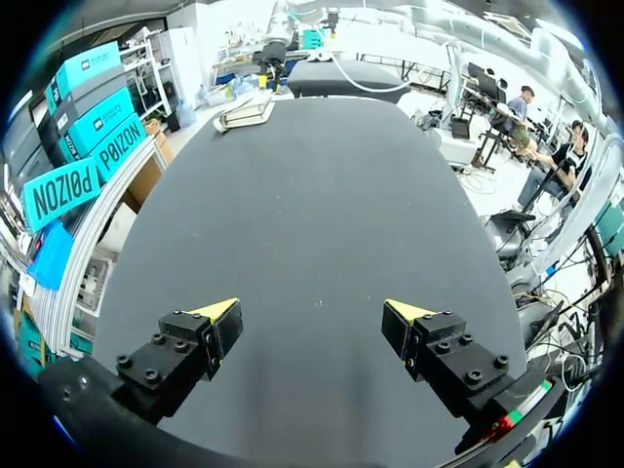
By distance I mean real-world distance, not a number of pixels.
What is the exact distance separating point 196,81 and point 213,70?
1.665 feet

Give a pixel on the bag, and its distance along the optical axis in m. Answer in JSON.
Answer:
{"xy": [245, 111], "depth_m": 0.508}

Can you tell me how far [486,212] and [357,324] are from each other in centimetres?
171.8

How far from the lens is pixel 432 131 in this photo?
4.674 ft

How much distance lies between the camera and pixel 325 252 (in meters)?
0.274

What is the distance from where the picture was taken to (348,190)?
1.126 ft

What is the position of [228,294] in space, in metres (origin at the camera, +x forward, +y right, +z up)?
(0.241, -0.106, -0.080)

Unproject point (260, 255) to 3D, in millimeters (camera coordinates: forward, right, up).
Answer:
(274, -69, -32)

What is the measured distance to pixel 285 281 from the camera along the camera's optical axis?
0.824ft

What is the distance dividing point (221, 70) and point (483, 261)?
4857 millimetres

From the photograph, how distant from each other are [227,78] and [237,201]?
171.79 inches

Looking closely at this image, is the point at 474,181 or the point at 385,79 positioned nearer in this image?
the point at 385,79

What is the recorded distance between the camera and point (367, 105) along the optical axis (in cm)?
61.4

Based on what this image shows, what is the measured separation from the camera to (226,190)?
0.362 metres

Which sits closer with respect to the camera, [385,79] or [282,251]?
[282,251]

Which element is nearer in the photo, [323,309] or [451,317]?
[451,317]

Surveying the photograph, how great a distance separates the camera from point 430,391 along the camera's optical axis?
15.3cm

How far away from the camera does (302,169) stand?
38.6 cm
